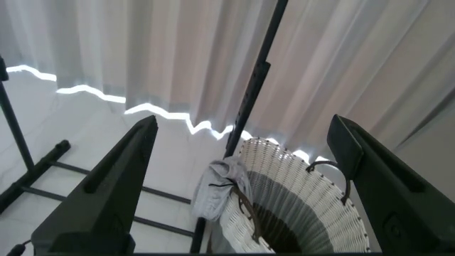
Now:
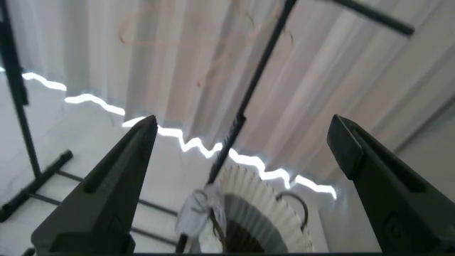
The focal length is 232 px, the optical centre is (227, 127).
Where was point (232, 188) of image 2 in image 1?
[253, 163]
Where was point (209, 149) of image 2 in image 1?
[219, 132]
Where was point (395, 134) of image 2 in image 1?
[427, 96]
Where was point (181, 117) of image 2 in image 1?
[187, 99]
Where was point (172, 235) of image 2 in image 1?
[186, 225]
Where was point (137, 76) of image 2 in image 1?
[135, 55]
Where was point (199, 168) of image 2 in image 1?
[210, 151]
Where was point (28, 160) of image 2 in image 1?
[19, 153]
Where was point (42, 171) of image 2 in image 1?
[36, 163]
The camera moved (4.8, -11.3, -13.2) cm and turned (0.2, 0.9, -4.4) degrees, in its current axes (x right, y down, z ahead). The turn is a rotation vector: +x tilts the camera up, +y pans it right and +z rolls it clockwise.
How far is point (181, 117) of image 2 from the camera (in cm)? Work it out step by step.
In image 1: (187, 99)
Lens distortion: small
With the camera's turn undone = (187, 99) rotated by (-0.2, -0.9, 4.4) degrees = (186, 97)
Disparity in y = 97 - 117 = -20 px
Pixels from centre = 97 - 127 = -30 px
Depth = (focal length · move down - pixels from centre · move ahead) / disparity = (232 · (-11.3) - (-30) · (-13.2)) / (-20) = (-2621.6 - 396) / (-20) = -3017.6 / (-20) = 150.9 cm
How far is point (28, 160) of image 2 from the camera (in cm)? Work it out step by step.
In image 1: (19, 153)
Lens distortion: too large to triangulate
Depth by eye ≈ 110.2 cm
